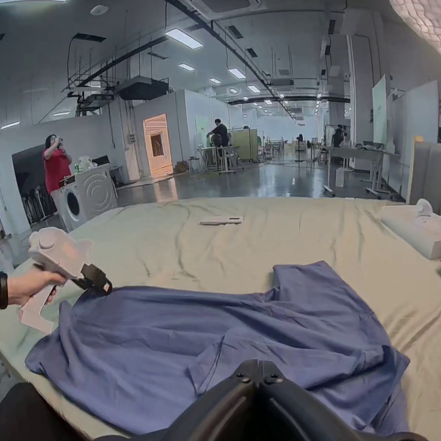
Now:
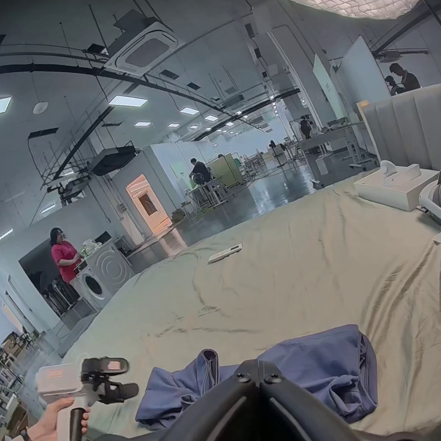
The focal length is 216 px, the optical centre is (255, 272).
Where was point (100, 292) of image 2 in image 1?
[77, 212]
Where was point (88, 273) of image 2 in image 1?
[73, 189]
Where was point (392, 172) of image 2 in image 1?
[426, 214]
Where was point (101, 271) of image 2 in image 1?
[86, 192]
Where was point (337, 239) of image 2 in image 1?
[351, 255]
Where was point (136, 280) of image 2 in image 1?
[117, 213]
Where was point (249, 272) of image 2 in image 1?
[244, 250]
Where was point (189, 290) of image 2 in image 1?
[169, 244]
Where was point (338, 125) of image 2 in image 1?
[373, 147]
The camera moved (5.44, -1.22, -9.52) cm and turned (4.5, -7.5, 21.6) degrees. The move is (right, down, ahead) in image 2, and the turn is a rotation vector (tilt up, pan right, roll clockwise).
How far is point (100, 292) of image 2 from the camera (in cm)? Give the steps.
Match in image 1: (77, 212)
Lens distortion: too large to triangulate
Estimated depth ≈ 259.3 cm
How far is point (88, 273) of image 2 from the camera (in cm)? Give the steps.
Match in image 1: (73, 189)
Lens distortion: too large to triangulate
Estimated depth ≈ 237.8 cm
